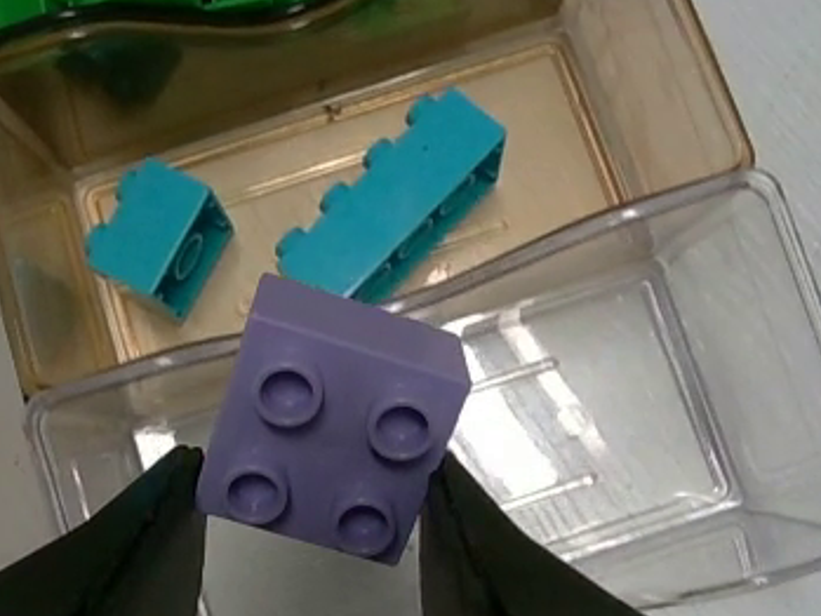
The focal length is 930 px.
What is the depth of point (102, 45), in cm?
21.0
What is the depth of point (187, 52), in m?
0.223
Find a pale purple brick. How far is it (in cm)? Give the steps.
Pixel: (332, 412)
Endpoints: (300, 539), (374, 306)
Apparent size = sqrt((374 - 300)**2 + (539 - 306)**2) = 244 px
Physical size ~ 3.6 cm
Depth = focal length * physical size / apparent size = 930 * 3.6 / 244 = 13.7 cm
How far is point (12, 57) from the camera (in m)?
0.204
